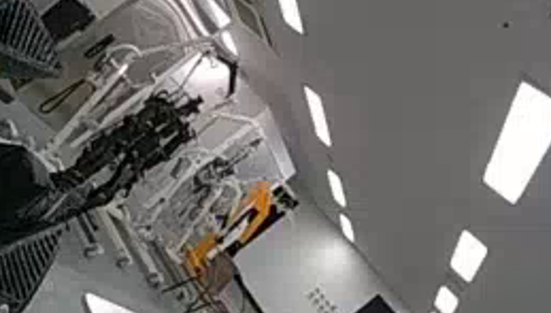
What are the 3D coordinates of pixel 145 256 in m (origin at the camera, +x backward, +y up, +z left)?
(-4.508, -1.001, 1.303)

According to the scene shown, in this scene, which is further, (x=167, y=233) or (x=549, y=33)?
(x=167, y=233)

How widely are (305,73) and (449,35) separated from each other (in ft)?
8.802

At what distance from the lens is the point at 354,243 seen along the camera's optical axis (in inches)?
326.61

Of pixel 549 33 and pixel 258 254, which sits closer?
pixel 549 33

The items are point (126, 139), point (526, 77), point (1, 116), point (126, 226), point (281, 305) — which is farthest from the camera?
point (281, 305)

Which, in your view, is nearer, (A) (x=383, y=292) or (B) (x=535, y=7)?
(B) (x=535, y=7)

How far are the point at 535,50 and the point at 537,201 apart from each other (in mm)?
1347

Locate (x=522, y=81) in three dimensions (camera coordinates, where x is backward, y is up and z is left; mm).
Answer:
(-2638, 400, -1299)

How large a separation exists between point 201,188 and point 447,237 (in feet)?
8.858

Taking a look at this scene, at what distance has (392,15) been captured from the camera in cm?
327.0

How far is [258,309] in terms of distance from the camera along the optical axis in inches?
311.09

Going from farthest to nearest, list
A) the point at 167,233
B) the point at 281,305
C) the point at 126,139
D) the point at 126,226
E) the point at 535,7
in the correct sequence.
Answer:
the point at 281,305
the point at 167,233
the point at 126,226
the point at 126,139
the point at 535,7

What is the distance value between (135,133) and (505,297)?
13.355 ft

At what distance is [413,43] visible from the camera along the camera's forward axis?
3.294 m

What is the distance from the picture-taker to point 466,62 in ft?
9.718

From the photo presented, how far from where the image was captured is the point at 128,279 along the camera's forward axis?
3.821 metres

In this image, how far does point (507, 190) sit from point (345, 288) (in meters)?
5.126

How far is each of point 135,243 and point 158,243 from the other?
0.886 m

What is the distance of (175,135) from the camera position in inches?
132.37

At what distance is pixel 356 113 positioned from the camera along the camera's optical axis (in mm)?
5050

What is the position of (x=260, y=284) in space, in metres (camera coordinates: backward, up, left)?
(-7.943, -2.170, 0.283)

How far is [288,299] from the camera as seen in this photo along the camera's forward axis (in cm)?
798.8
